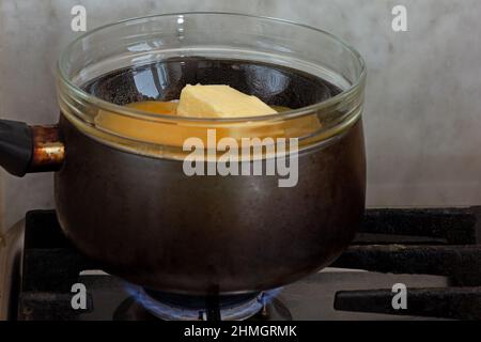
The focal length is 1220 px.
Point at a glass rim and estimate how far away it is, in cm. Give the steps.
Pixel: (191, 119)
Opposite edges: (57, 72), (365, 76)
Size in the image = sqrt((365 - 57)^2 + (76 - 72)^2) = 308 px
Actual size ≈ 18.6 cm
Depth = focal length * actual size / size in the image = 1220 * 18.6 / 308 = 73.7 cm
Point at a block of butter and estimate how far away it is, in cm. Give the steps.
Pixel: (219, 103)
Opposite edges: (181, 99), (276, 111)
Size in the image = sqrt((276 - 181)^2 + (111 - 99)^2) = 96 px
Actual size ≈ 6.0 cm
Depth = focal length * actual size / size in the image = 1220 * 6.0 / 96 = 76.2 cm
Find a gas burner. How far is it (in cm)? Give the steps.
Pixel: (199, 305)
Opposite edges: (127, 291), (262, 308)
Size in the image = sqrt((262 - 127)^2 + (308 - 291)^2) = 136 px
Actual size ≈ 8.9 cm
Depth = focal length * actual size / size in the image = 1220 * 8.9 / 136 = 79.8 cm
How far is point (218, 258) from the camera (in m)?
0.728
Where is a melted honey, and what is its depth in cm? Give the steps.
Pixel: (196, 130)
Opposite edges: (95, 124), (317, 128)
Size in the image = sqrt((317 - 95)^2 + (128 - 124)^2) = 222 px
Actual size ≈ 13.2 cm
Depth = focal length * actual size / size in the image = 1220 * 13.2 / 222 = 72.5 cm
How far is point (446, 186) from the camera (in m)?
0.988
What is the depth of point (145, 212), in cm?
72.6
